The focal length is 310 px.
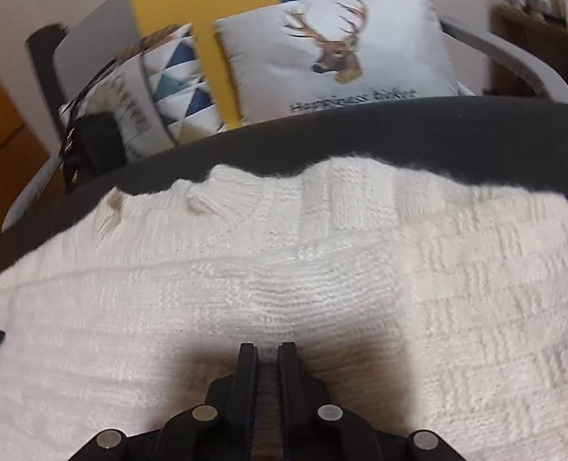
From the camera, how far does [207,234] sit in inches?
7.28

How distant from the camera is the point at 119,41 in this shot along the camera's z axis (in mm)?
677

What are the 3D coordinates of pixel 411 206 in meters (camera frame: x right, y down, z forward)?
(0.070, -0.015, 0.159)

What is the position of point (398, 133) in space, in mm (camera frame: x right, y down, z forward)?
(91, -79, 227)

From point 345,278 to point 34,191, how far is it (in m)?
0.902

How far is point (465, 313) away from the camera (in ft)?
0.376

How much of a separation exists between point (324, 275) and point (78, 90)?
1.037m

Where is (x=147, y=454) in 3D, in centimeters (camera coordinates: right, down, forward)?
(-3.4, 5.5, 5.7)

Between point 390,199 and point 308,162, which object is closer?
point 390,199

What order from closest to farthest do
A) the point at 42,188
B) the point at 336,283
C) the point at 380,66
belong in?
the point at 336,283
the point at 380,66
the point at 42,188

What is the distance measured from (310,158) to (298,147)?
22 millimetres

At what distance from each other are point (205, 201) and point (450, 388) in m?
0.177

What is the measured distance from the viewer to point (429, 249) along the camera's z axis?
14.0 centimetres

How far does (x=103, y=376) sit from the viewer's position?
0.136 metres

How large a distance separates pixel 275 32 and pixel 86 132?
48.8 centimetres

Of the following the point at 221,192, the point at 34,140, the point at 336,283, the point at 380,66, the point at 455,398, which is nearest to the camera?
the point at 455,398

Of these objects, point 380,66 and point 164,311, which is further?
point 380,66

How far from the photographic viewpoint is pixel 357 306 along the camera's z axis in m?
0.130

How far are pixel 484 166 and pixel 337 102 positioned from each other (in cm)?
49.2

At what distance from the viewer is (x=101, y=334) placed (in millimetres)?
156

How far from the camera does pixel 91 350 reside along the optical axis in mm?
150

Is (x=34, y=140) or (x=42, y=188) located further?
(x=34, y=140)

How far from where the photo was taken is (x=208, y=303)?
15.1cm
